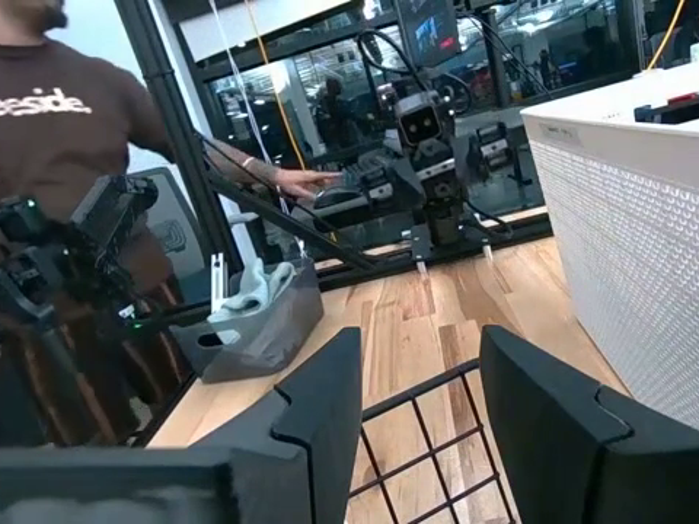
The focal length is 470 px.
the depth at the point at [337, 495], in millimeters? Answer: 76 millimeters
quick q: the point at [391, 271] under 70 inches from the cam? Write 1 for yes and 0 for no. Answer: 1
